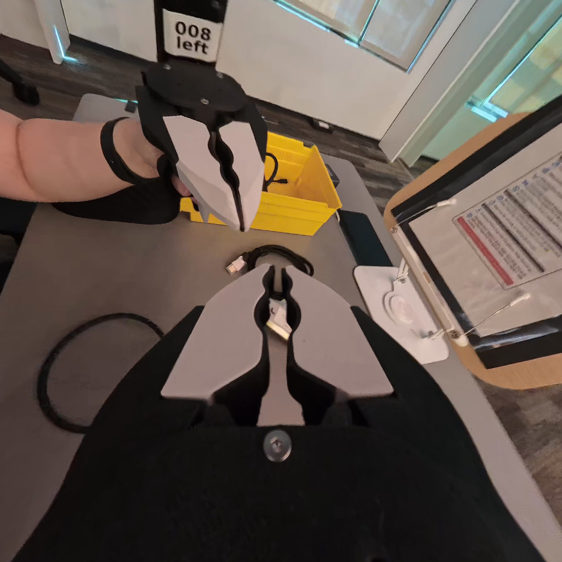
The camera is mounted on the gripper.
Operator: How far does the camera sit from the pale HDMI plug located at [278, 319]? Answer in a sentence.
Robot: It's roughly 36 cm from the lens.
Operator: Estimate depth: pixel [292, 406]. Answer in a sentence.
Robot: I'd estimate 33 cm.
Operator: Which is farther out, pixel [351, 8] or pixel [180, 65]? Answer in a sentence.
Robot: That would be pixel [351, 8].
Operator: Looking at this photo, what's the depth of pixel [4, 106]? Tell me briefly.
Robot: Roughly 136 cm.
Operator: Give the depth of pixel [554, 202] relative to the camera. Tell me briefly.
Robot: Roughly 29 cm from the viewpoint.
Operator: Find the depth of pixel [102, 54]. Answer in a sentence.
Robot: The depth is 201 cm.
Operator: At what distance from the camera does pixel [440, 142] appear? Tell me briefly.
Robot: About 348 cm from the camera.
